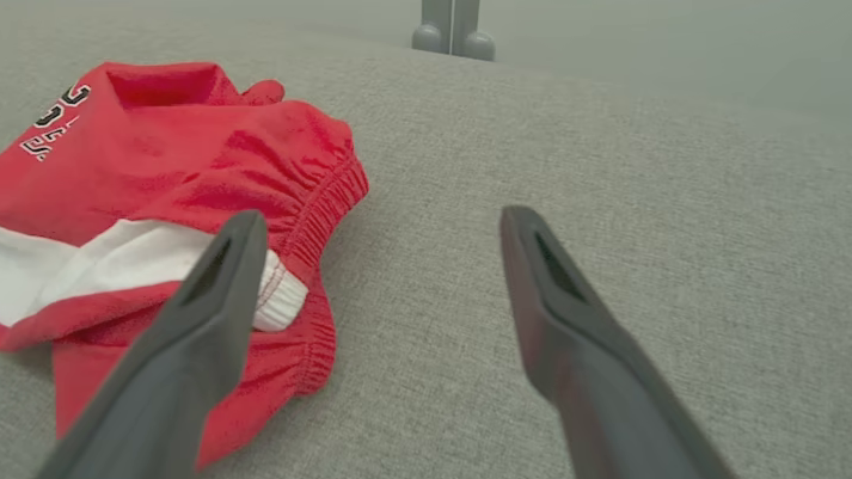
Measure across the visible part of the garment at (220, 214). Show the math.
Real size ≈ 13.6 cm
Edge pixels: (54, 360), (330, 118)
Size in pixels = √((330 - 54)² + (360 - 118)²) = 367 px
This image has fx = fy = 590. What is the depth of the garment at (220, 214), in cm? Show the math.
Depth = focal length · real size / size in pixels = 590 · 13.6 / 367 = 21.9 cm
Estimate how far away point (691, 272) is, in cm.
26.1
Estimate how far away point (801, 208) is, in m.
0.29
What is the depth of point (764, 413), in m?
0.21
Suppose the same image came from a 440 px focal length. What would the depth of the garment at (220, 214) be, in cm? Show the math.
Depth = focal length · real size / size in pixels = 440 · 13.6 / 367 = 16.3 cm
